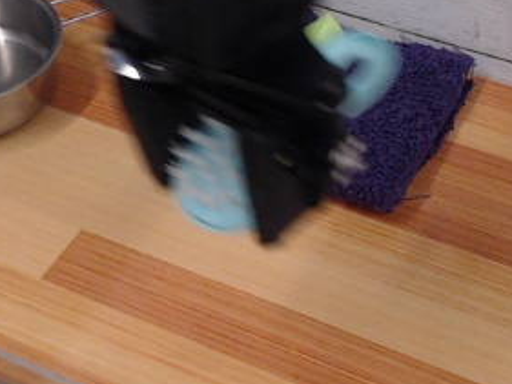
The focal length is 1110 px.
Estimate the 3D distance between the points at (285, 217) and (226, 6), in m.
0.070
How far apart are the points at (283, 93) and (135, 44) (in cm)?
6.8
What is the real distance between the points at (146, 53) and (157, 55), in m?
0.005
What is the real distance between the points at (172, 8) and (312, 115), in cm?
5.1
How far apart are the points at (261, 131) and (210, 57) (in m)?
0.026
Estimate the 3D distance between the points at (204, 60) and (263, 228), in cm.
6.1
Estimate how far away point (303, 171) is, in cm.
33.4
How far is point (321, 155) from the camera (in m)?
0.320
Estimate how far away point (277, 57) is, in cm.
32.0
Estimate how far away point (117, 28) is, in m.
0.365
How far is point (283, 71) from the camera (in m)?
0.315
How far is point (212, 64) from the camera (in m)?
0.320
